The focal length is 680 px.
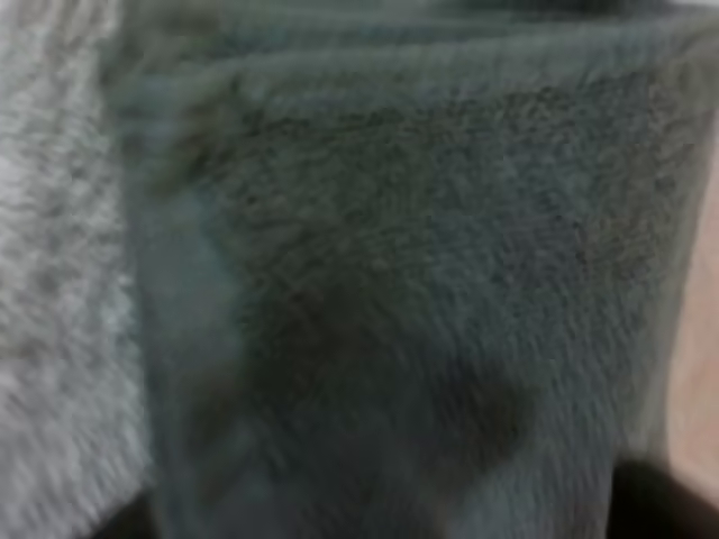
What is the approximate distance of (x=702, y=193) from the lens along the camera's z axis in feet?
0.88

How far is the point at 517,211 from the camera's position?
5.79 inches
